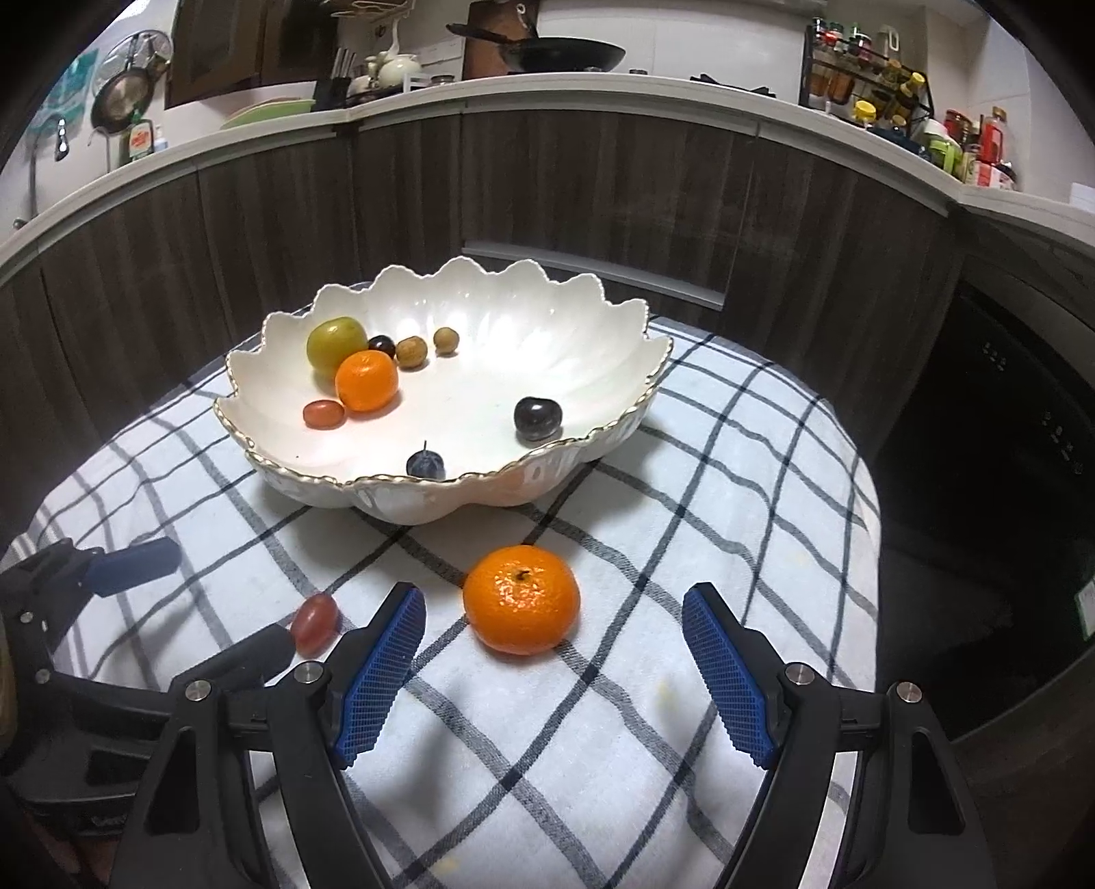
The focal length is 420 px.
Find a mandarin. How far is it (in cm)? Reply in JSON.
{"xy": [522, 600], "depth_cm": 14.8}
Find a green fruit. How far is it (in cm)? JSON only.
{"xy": [336, 338], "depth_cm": 25.9}
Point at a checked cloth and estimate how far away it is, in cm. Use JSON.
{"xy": [587, 764], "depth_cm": 12.8}
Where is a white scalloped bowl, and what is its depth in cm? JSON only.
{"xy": [541, 338], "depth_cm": 33.1}
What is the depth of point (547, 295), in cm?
33.2
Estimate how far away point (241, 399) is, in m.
0.195
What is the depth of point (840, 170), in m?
0.426
